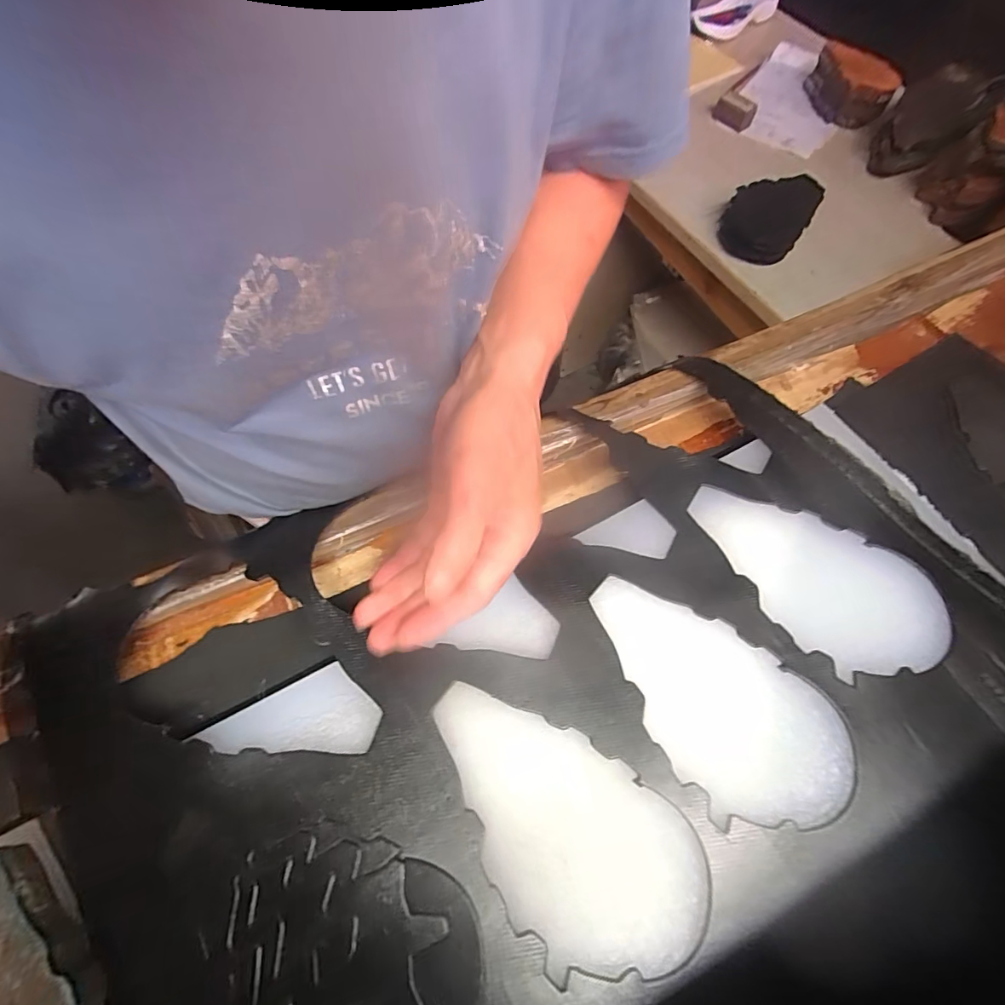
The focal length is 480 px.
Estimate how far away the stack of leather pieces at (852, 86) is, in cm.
93.5
